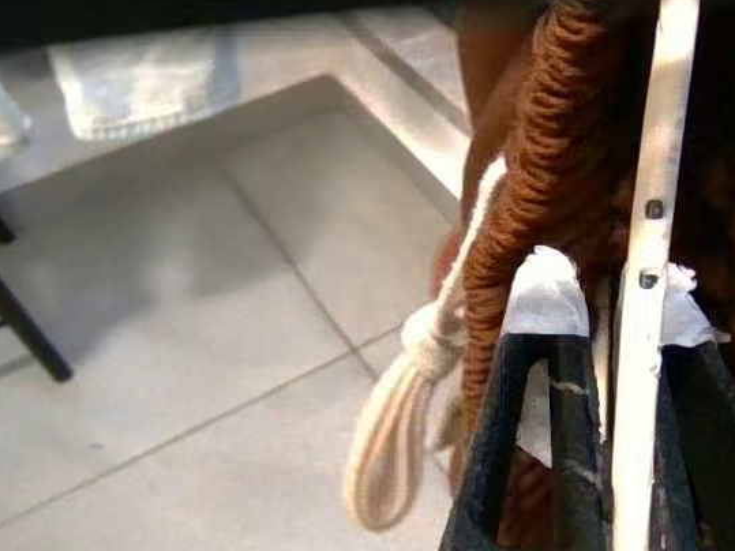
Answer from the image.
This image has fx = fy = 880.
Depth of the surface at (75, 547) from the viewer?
About 1117 millimeters
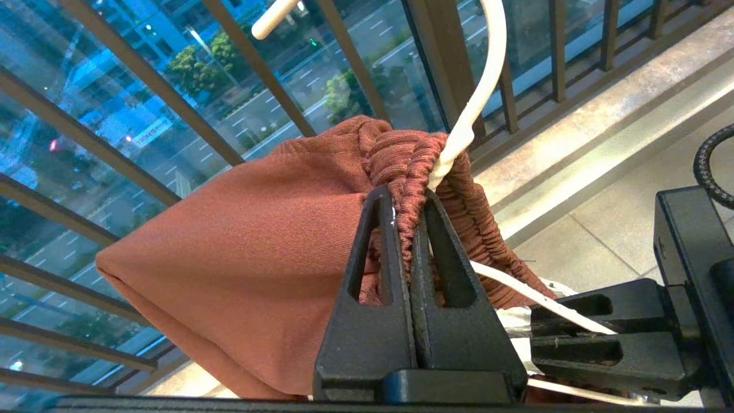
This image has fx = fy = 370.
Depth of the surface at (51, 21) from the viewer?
About 488 millimeters
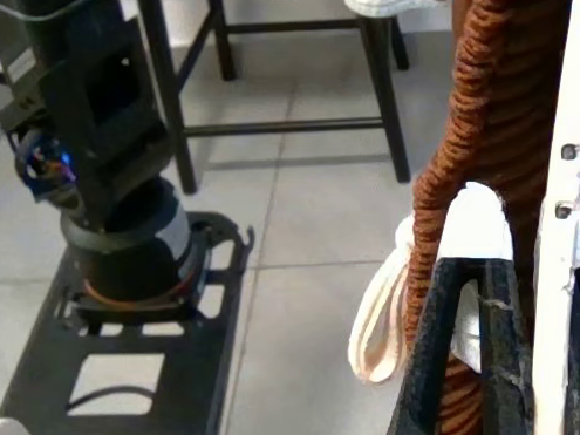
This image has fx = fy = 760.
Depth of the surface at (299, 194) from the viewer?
About 1428 millimeters
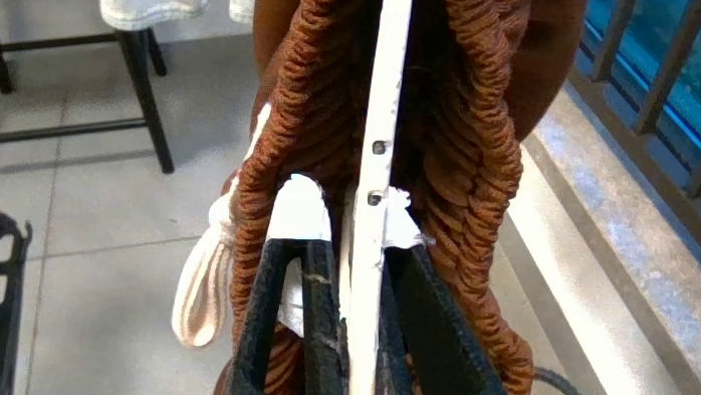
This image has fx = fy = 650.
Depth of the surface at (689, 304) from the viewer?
About 811 millimeters
